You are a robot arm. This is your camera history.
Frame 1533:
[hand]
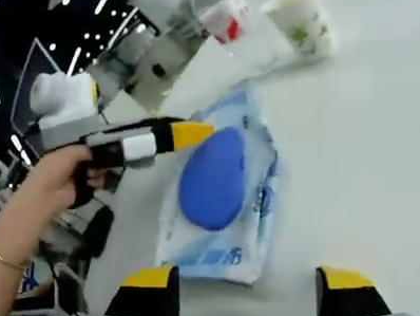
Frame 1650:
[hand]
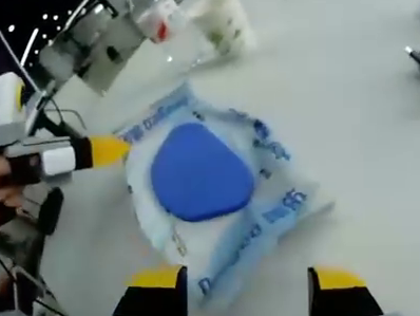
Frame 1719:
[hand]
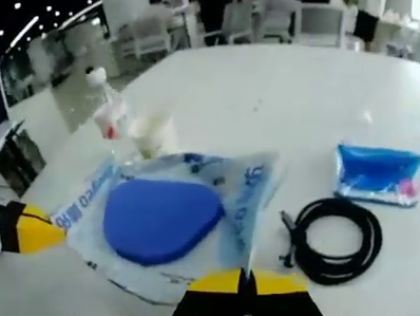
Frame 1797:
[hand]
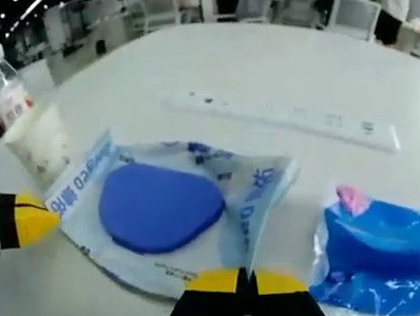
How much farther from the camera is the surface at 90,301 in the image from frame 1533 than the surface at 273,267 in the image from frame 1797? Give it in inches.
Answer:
6.5 in
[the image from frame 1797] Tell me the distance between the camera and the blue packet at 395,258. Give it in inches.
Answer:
3.2 in
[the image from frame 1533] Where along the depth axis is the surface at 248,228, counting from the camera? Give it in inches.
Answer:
5.4 in
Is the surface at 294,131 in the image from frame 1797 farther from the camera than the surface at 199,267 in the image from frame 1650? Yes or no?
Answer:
Yes
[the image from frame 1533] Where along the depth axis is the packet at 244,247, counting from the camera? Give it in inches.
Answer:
5.0 in
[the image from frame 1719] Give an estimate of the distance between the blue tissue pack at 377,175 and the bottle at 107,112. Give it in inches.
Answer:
15.7 in
